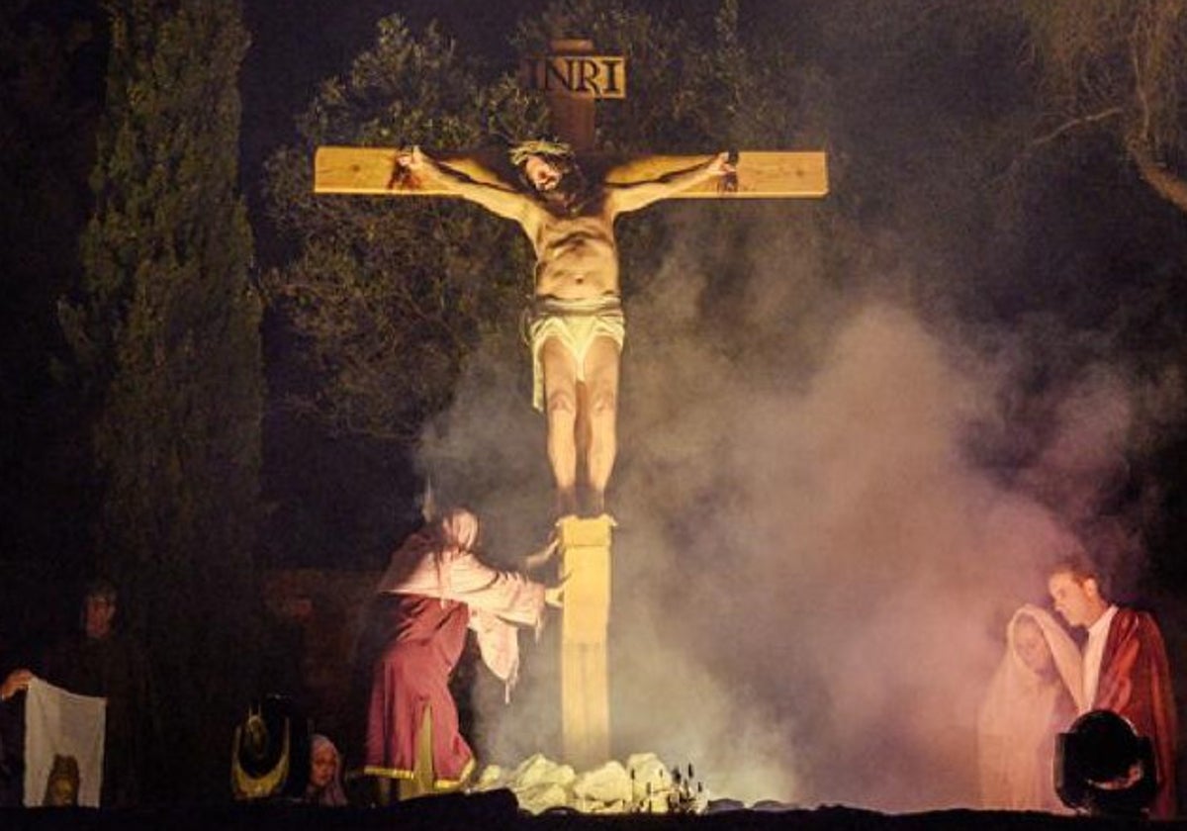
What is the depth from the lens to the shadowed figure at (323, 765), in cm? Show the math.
Edge pixels: (328, 737), (322, 805)
Real size across the line of sight ≈ 33.2 cm
Size in the image = √((328 − 322)² + (805 − 737)²) = 68 px
Focal length ≈ 2130 px
Distance from the camera = focal length × real size ÷ size in the image = 2130 × 33.2 ÷ 68 = 1039.9 cm
